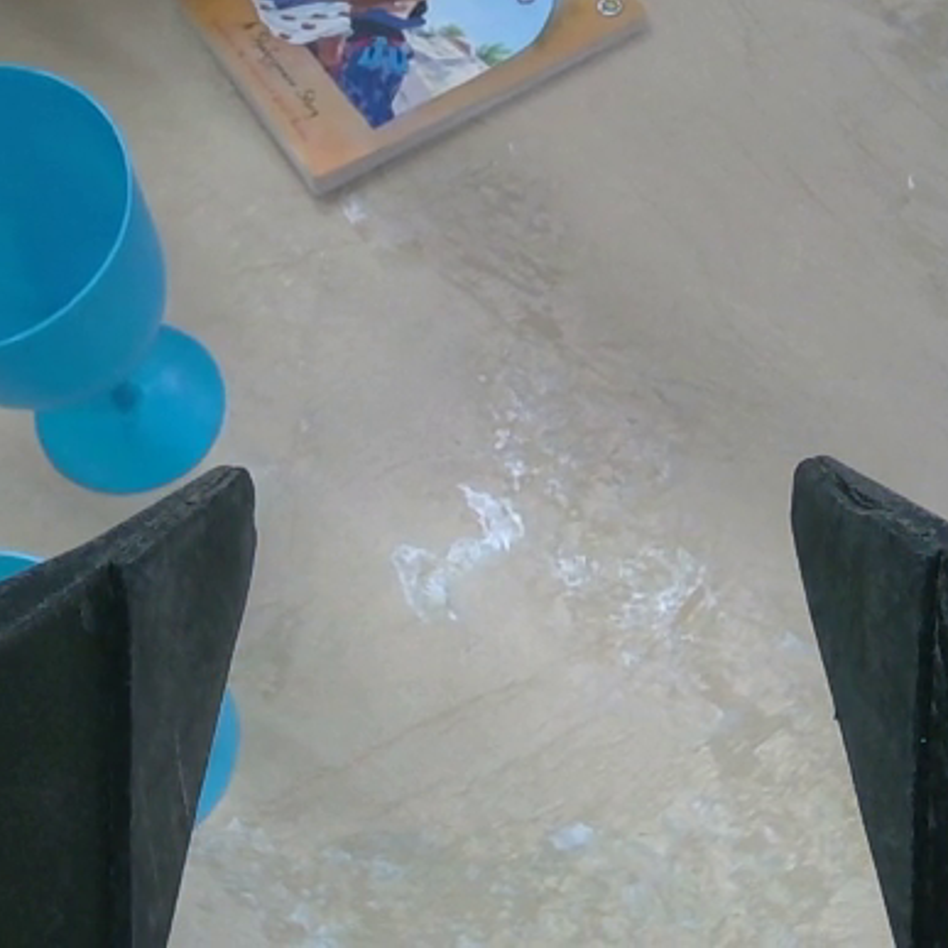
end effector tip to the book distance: 0.375 m.
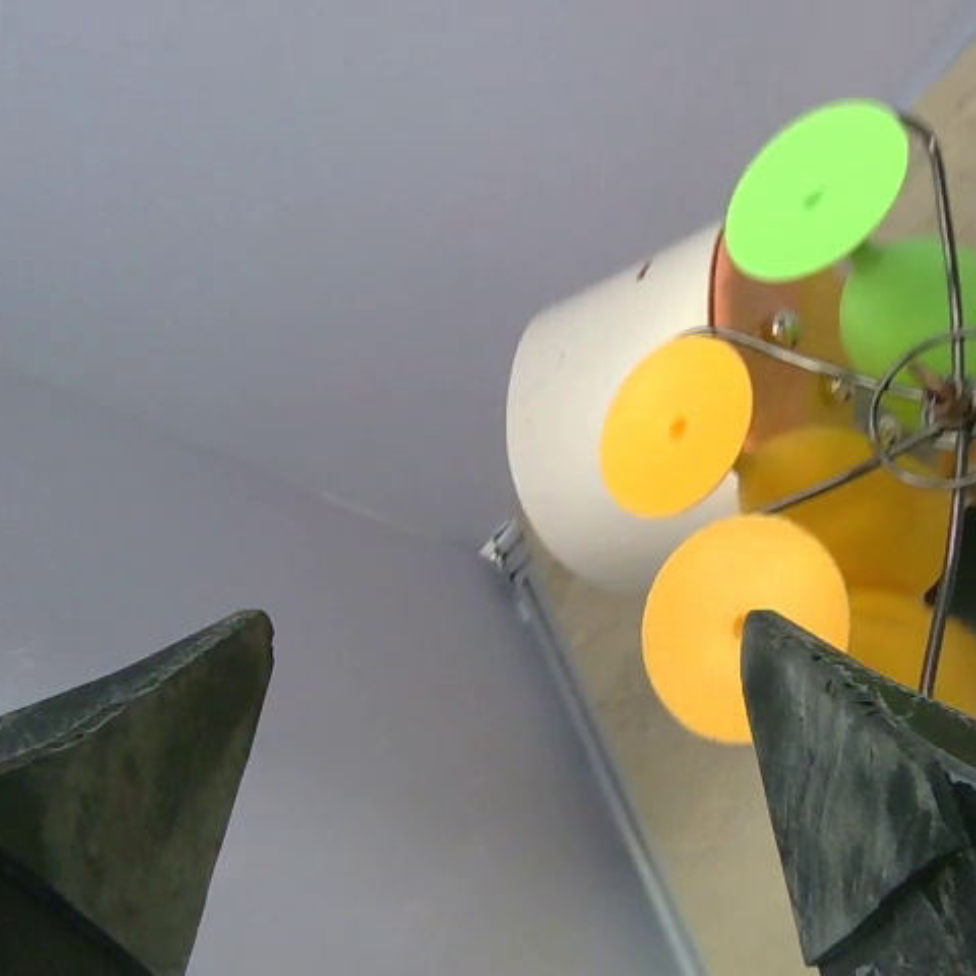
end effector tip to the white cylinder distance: 0.376 m.
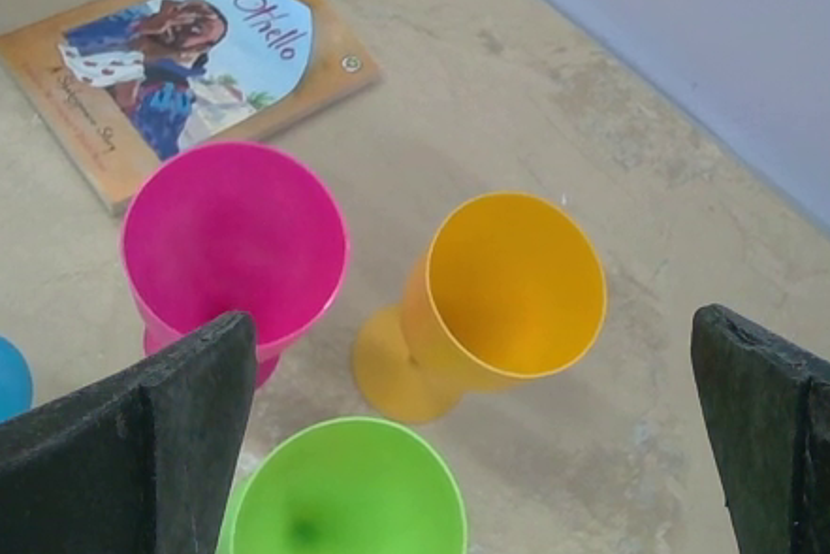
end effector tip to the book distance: 0.393 m.
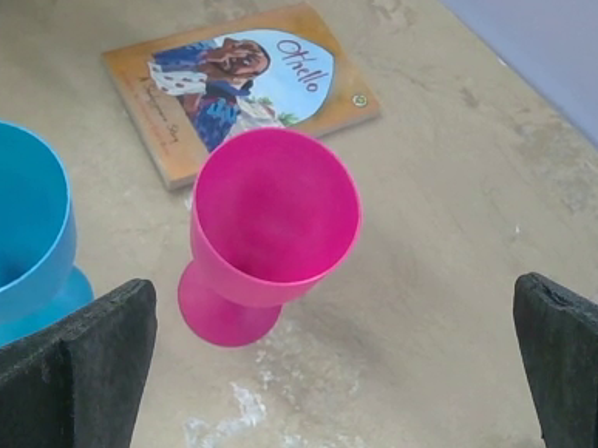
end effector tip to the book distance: 0.378 m.
